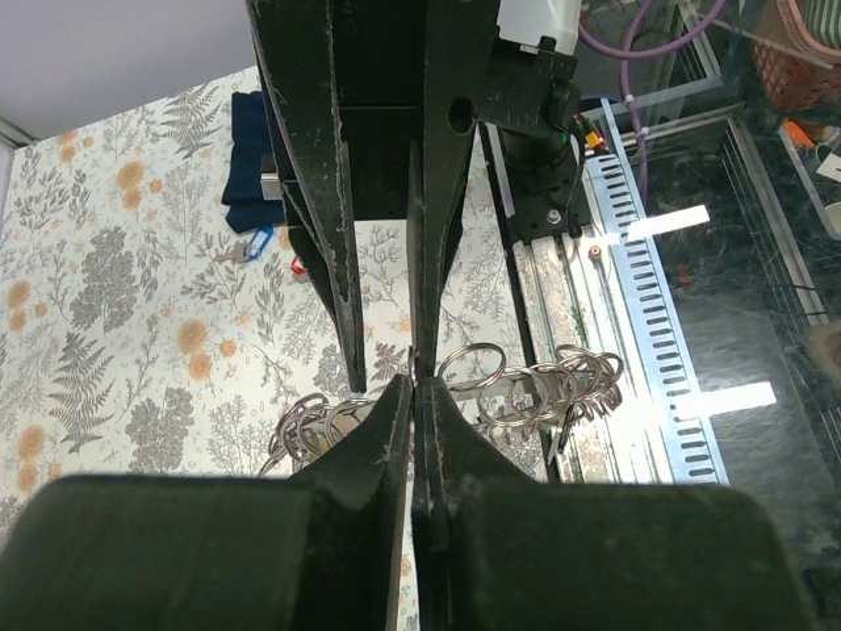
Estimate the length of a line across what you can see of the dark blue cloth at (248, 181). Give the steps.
Real span ≈ 16.8 cm
Edge pixels: (232, 96), (257, 228)
Apparent span = √((257 − 232)² + (228 − 96)²) = 134 px
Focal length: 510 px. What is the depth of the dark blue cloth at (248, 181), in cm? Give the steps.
Distance from the camera = focal length × real span / apparent span = 510 × 16.8 / 134 = 63.9 cm
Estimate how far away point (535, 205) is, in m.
0.513
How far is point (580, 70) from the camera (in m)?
0.559
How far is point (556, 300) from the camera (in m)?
0.486
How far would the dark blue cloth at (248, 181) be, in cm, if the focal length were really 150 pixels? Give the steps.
Distance from the camera = focal length × real span / apparent span = 150 × 16.8 / 134 = 18.8 cm
